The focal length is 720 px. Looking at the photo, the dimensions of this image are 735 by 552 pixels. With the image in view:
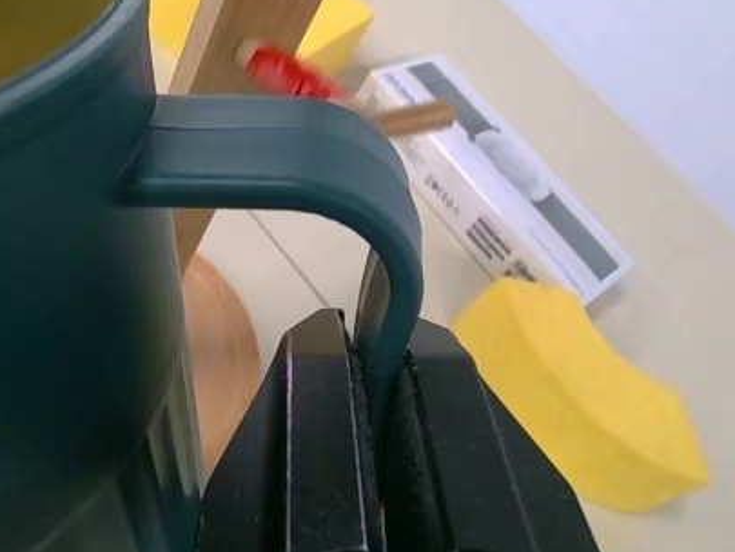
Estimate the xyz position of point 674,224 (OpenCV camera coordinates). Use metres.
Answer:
(0.229, -0.039, 0.562)

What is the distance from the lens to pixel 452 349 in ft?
0.270

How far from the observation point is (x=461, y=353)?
3.22 inches

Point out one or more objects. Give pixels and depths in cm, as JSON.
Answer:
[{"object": "yellow wedge", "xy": [588, 387], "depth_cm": 33.7}]

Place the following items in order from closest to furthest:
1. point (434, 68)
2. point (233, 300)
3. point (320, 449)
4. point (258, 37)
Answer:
point (320, 449)
point (258, 37)
point (233, 300)
point (434, 68)

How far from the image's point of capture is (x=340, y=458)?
6.5 centimetres

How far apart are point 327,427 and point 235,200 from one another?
0.023 metres

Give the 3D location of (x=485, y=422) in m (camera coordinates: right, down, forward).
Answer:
(0.011, 0.014, 0.072)

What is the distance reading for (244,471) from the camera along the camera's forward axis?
67mm

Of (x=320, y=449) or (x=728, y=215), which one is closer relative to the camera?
(x=320, y=449)

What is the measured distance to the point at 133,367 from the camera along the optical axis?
0.076m

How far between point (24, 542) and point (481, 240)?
36.7cm

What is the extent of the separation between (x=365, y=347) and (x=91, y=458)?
1.30 inches

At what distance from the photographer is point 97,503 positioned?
82 mm

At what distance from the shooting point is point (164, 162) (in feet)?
0.224

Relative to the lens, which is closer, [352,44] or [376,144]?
[376,144]

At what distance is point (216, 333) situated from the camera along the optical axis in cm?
30.5

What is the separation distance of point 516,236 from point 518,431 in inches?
13.63
